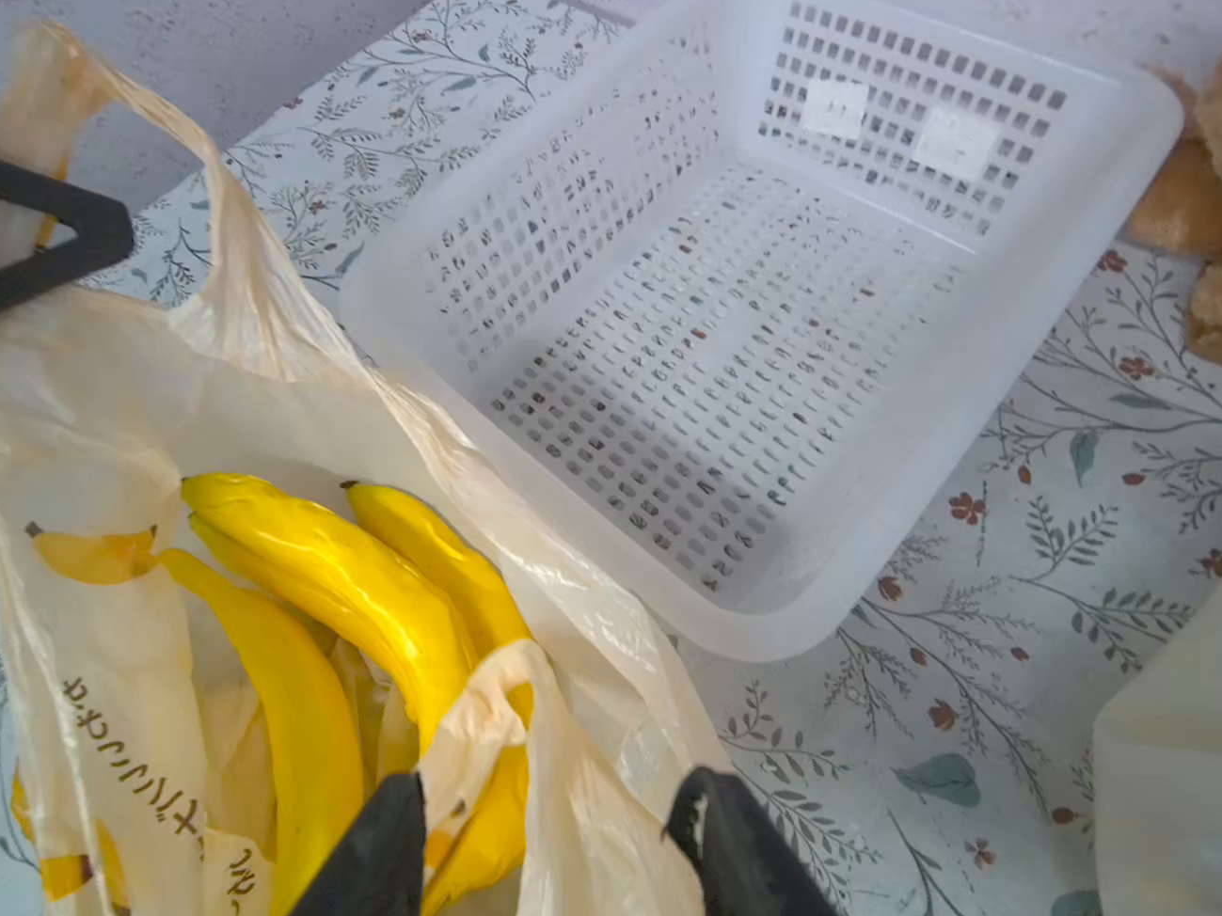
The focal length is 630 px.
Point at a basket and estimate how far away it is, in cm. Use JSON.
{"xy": [734, 287], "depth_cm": 40.9}
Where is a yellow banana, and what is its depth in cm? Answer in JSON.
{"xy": [314, 745], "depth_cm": 26.4}
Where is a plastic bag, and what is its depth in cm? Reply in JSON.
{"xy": [101, 397], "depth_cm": 21.7}
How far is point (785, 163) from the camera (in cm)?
45.3
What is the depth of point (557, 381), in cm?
39.2
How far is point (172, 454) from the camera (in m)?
0.25
